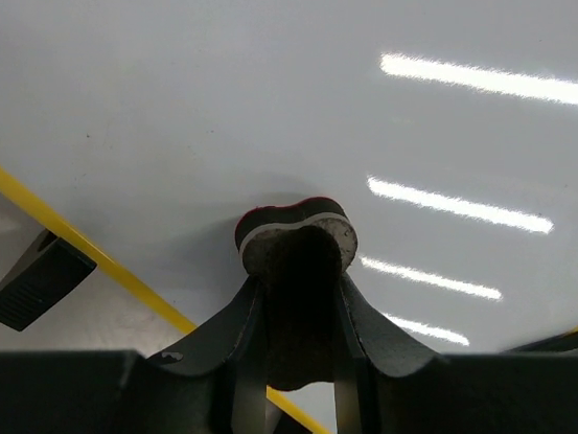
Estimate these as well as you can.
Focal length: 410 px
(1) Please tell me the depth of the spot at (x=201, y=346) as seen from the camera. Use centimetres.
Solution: 8.2 centimetres, roughly.
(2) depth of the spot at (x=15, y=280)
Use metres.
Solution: It's 0.123 metres away.
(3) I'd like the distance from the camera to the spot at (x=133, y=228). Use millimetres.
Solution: 160 millimetres, roughly.
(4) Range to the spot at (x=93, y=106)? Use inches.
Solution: Roughly 5.6 inches.
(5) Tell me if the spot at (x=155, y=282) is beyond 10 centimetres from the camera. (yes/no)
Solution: yes
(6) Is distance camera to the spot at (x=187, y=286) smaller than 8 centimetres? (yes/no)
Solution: no
